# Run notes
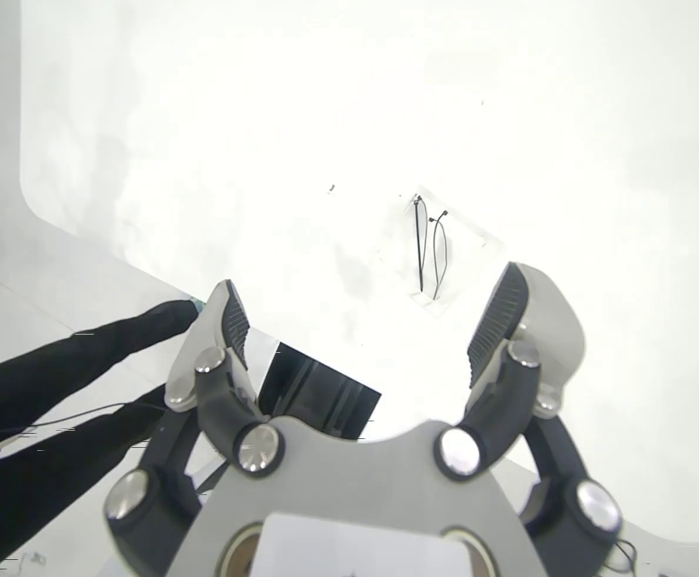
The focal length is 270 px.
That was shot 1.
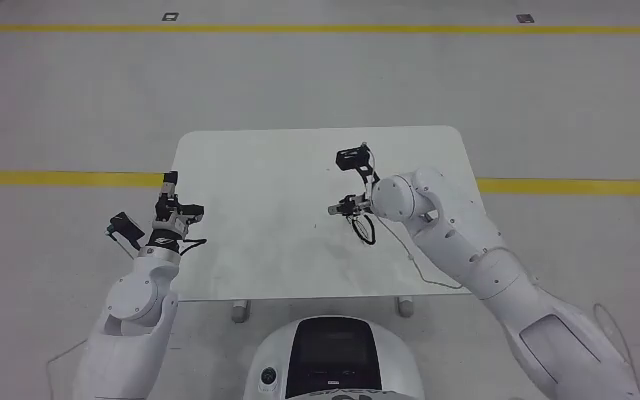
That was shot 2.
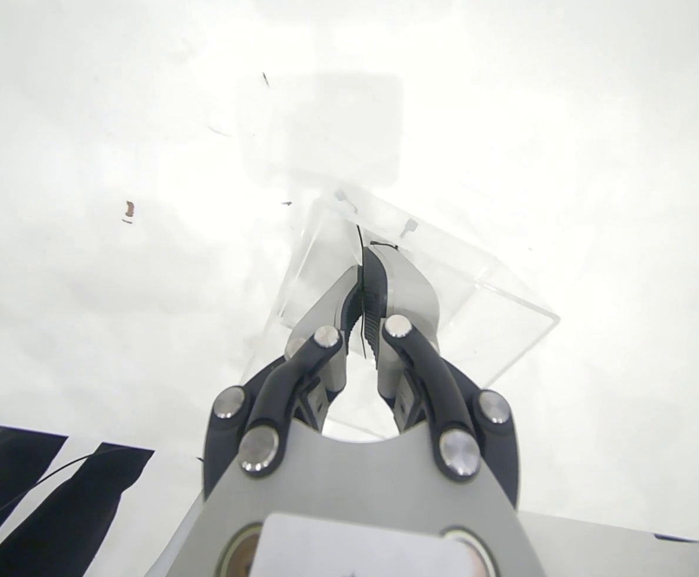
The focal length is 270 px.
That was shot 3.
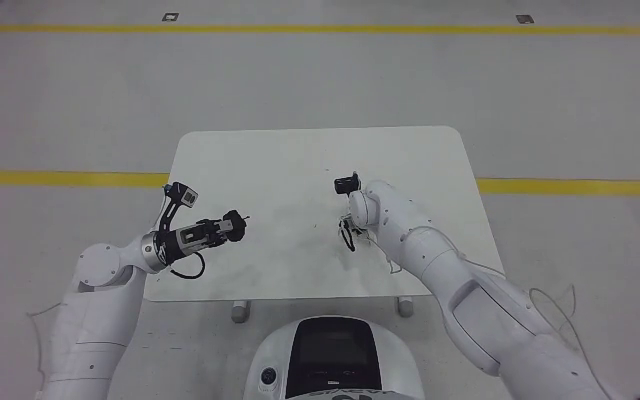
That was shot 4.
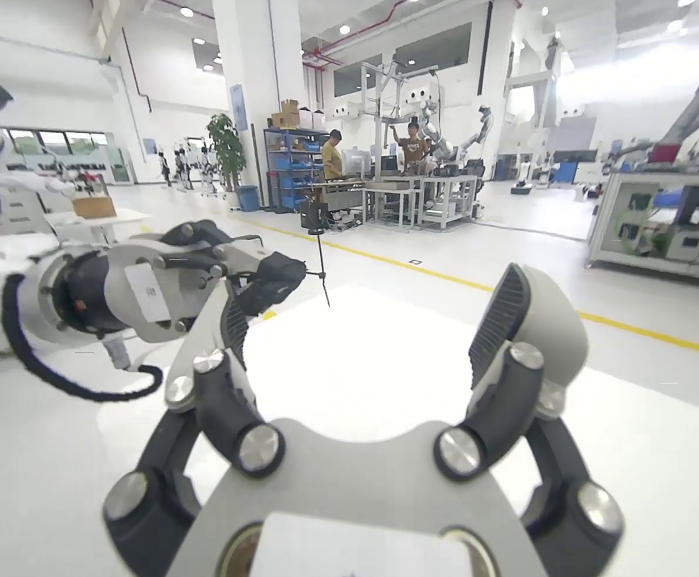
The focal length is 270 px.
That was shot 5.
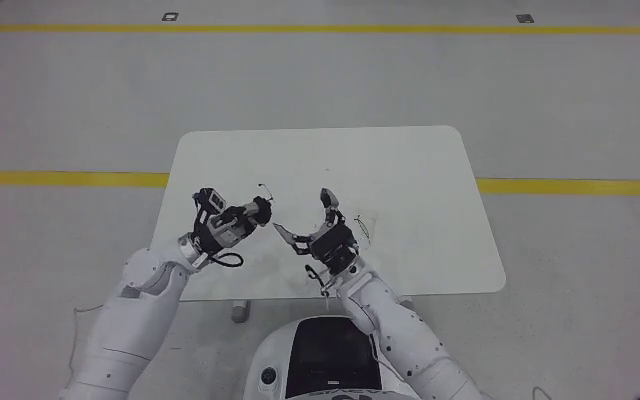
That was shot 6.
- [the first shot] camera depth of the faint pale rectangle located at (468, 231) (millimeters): 258
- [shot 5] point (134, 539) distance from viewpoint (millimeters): 60
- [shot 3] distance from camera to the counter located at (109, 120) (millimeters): 105
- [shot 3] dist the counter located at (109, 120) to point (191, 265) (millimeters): 67
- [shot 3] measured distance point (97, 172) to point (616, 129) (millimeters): 213
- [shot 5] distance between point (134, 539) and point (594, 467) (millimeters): 481
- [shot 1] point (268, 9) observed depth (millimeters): 249
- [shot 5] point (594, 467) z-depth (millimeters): 339
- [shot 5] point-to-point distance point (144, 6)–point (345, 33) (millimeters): 4483
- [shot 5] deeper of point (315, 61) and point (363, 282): point (315, 61)
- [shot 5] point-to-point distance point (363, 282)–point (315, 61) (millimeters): 7178
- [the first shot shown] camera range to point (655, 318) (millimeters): 234
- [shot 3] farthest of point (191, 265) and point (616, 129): point (191, 265)
